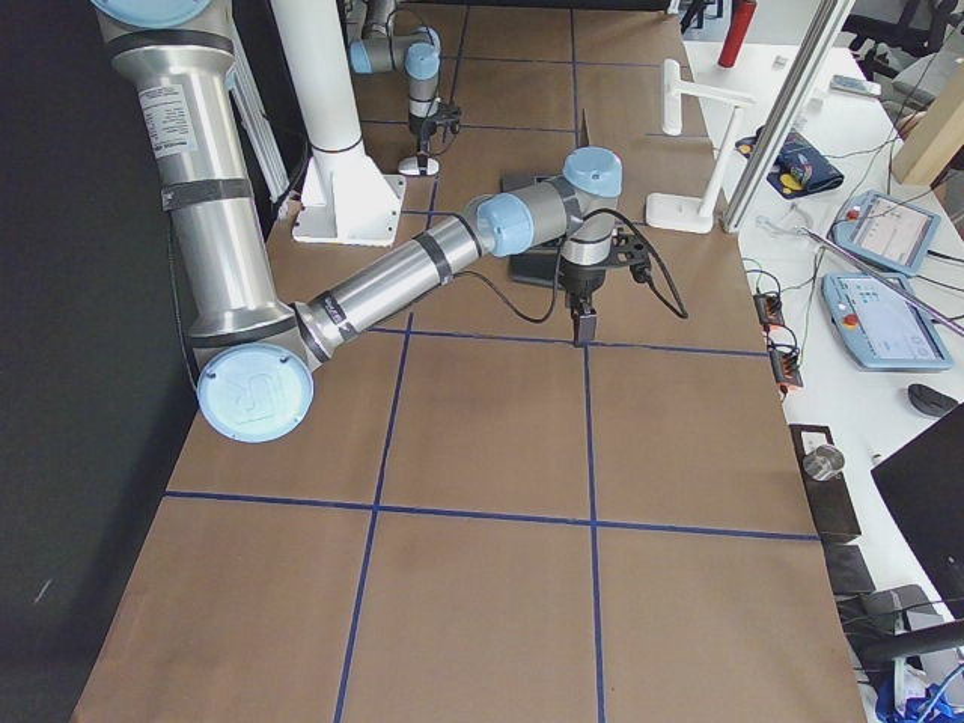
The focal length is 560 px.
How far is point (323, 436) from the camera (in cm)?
110.7
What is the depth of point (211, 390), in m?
0.58
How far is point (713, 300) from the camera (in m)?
1.31
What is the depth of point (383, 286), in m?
0.78
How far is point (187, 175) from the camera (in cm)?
56.1
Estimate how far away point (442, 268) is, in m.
0.81
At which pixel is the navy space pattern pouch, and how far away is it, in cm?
(797, 167), 172.3 cm
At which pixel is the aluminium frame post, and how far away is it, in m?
(827, 26), 1.017 m
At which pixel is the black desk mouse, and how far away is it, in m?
(928, 399), 1.247 m
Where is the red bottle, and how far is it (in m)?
(740, 24), 2.002 m
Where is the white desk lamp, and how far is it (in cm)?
(660, 210), 145.8 cm
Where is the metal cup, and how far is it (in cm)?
(824, 461), 108.7 cm
